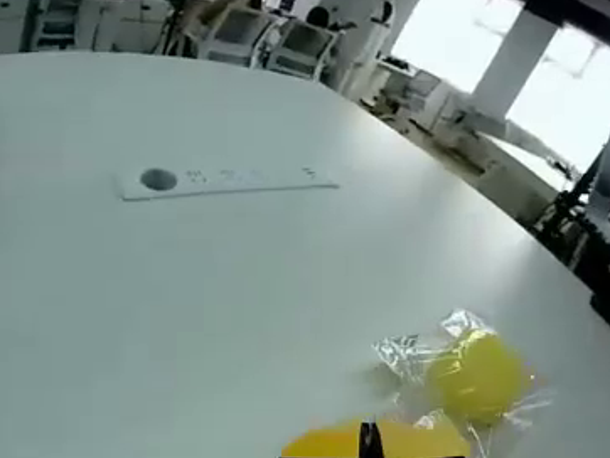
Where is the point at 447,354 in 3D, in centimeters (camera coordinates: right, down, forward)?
(10.8, 9.7, 24.7)

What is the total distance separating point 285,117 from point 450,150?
173.71 inches

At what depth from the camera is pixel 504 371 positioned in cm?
23.5

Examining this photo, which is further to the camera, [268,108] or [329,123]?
[329,123]

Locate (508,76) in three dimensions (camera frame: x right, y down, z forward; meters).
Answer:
(2.619, -2.138, 3.922)

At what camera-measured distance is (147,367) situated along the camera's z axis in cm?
19.1

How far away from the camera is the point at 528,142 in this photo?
150.42 inches

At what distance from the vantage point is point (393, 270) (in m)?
0.371

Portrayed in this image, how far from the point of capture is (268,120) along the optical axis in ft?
2.026

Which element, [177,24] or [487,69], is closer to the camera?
[177,24]

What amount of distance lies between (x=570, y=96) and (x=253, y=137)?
15.342 feet

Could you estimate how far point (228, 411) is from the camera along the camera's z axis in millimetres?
187

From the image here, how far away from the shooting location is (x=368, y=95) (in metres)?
4.363

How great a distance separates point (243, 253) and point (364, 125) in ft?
2.079

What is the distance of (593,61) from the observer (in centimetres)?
304.4

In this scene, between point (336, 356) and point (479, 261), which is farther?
point (479, 261)

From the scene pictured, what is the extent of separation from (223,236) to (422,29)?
5658 mm
